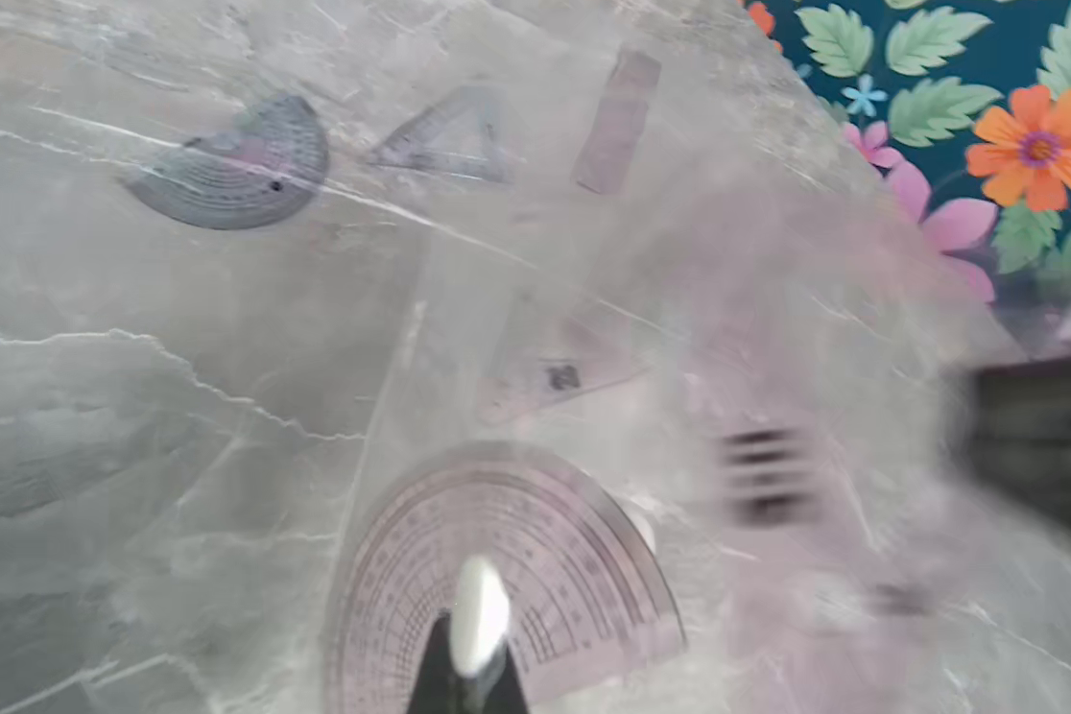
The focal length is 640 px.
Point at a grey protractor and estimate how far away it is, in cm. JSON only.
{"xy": [235, 178], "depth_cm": 29.4}
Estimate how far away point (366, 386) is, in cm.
26.7
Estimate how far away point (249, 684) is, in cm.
20.2
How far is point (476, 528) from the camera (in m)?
0.253
